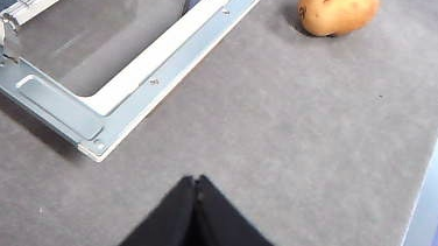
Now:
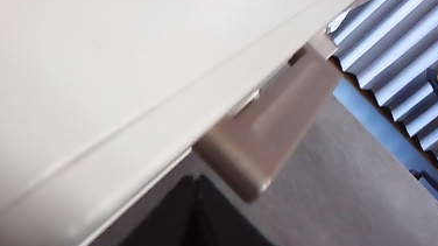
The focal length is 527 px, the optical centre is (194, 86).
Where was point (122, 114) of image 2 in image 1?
out of view
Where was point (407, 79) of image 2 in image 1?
out of view
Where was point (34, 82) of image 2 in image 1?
out of view
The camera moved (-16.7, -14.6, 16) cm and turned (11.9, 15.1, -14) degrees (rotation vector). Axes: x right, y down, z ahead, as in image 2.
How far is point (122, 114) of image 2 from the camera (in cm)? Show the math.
In image 1: out of view, so can't triangulate
Estimated depth: about 12.2 cm
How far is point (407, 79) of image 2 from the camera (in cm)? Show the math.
In image 1: out of view, so can't triangulate
Estimated depth: about 321.5 cm
